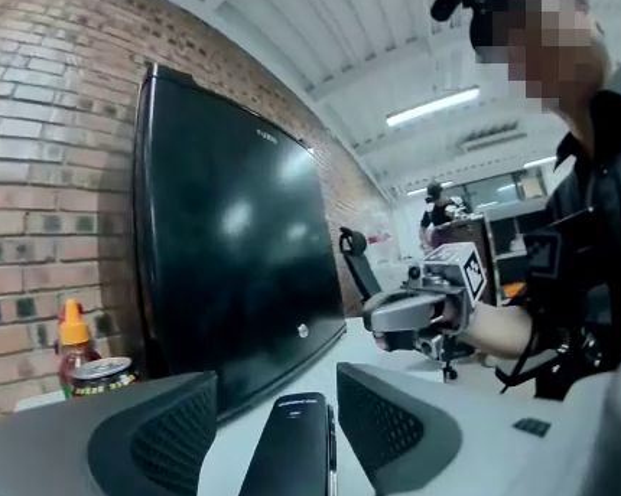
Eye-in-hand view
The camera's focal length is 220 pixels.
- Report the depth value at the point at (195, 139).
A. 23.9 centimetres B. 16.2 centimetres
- A. 23.9 centimetres
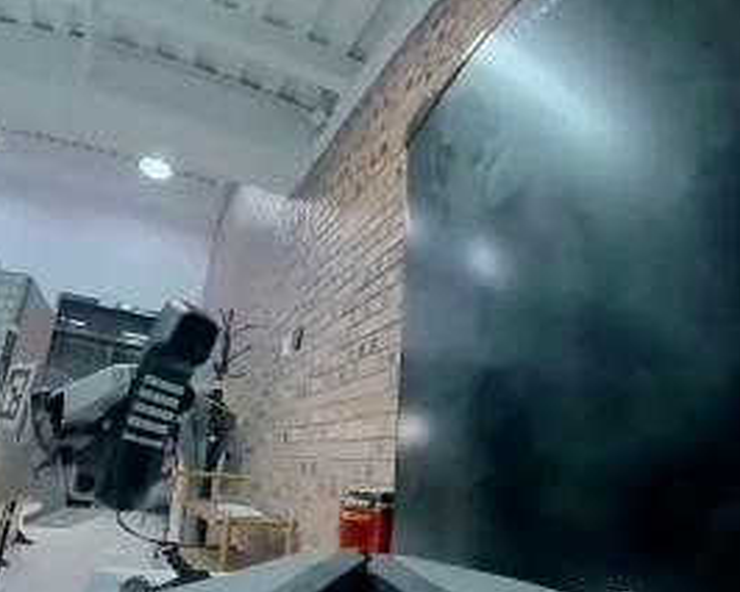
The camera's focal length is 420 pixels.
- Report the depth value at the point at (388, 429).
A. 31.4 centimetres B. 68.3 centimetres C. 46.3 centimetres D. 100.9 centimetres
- D. 100.9 centimetres
